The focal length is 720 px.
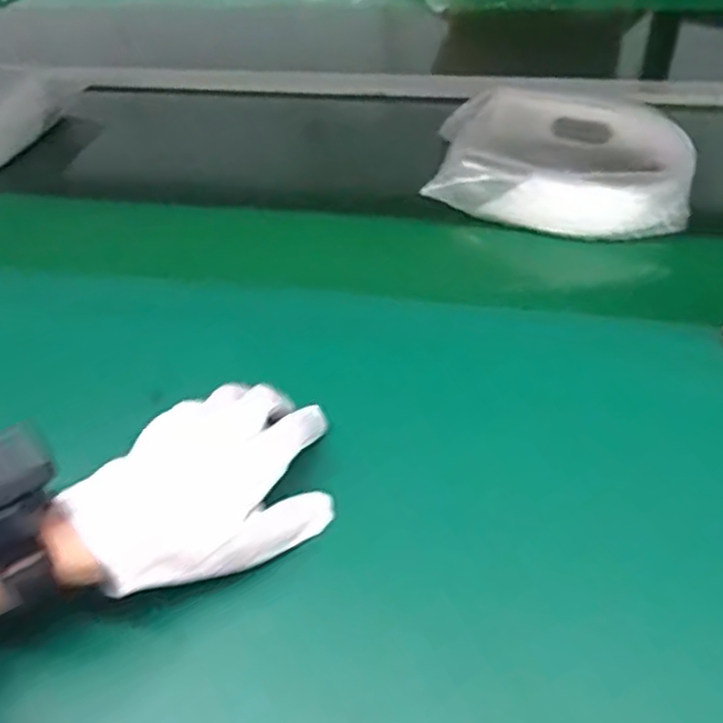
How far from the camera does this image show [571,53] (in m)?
1.535

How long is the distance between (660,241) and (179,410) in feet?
1.446

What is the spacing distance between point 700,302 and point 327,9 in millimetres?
930

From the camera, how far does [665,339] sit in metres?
0.531

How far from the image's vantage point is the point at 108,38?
132.9cm

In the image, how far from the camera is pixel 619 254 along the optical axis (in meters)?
0.650

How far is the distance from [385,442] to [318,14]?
3.208 feet

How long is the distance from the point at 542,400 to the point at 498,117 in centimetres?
31.2

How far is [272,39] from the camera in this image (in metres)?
1.372

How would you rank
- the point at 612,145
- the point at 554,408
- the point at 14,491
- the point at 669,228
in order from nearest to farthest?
the point at 14,491
the point at 554,408
the point at 669,228
the point at 612,145

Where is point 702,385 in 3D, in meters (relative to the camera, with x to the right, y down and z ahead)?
(0.242, 0.017, 0.514)

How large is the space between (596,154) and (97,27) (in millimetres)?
993

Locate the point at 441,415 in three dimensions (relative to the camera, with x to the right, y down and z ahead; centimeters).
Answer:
(6.4, 4.3, 57.9)

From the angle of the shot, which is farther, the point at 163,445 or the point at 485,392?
the point at 485,392

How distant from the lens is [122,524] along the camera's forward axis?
1.236 feet

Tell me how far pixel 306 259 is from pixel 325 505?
392 mm

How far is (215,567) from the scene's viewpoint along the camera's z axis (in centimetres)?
38.3

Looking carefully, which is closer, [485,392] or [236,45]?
[485,392]

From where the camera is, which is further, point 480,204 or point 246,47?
point 246,47

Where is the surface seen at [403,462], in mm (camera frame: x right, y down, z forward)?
(33, 81, 583)

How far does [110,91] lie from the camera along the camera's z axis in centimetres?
87.7

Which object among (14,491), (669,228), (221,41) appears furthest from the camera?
(221,41)

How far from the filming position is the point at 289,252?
2.489ft
